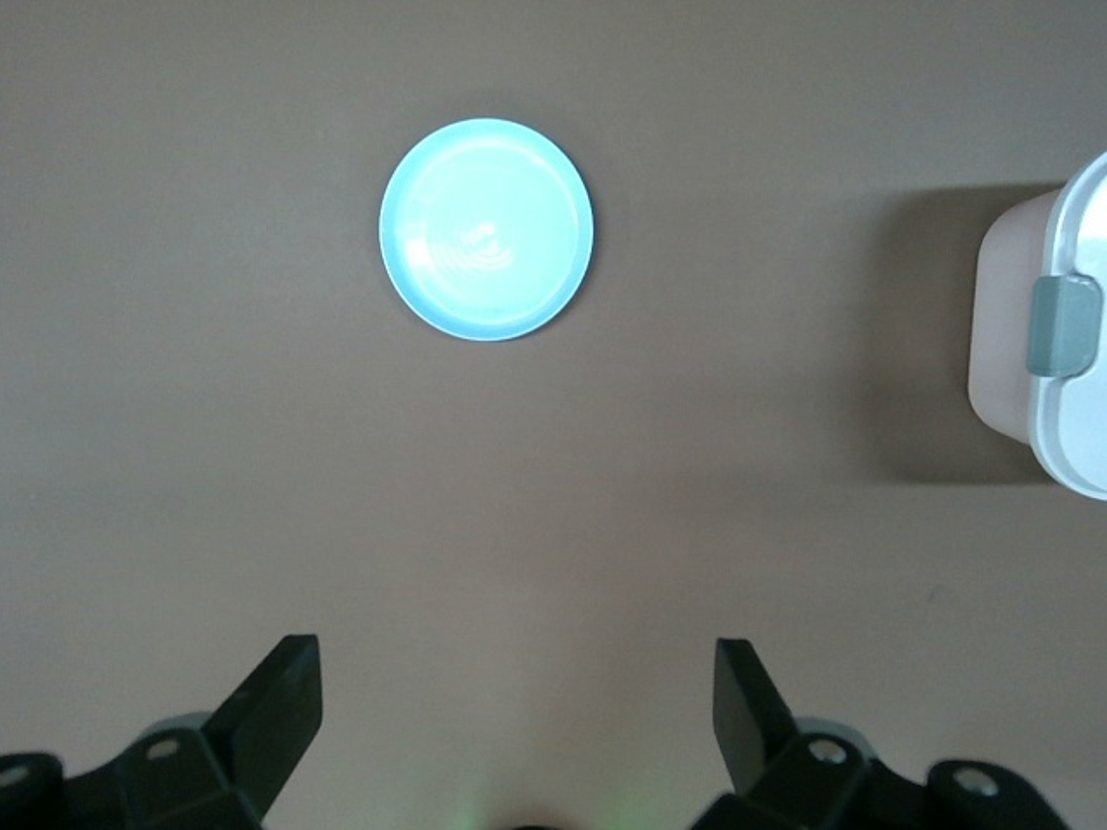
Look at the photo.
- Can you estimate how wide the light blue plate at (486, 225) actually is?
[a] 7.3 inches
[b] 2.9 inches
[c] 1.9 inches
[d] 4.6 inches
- [a] 7.3 inches
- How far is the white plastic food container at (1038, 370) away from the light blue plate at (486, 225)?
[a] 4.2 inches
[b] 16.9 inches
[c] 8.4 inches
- [b] 16.9 inches
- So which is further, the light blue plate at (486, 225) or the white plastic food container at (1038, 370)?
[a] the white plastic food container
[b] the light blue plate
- [b] the light blue plate
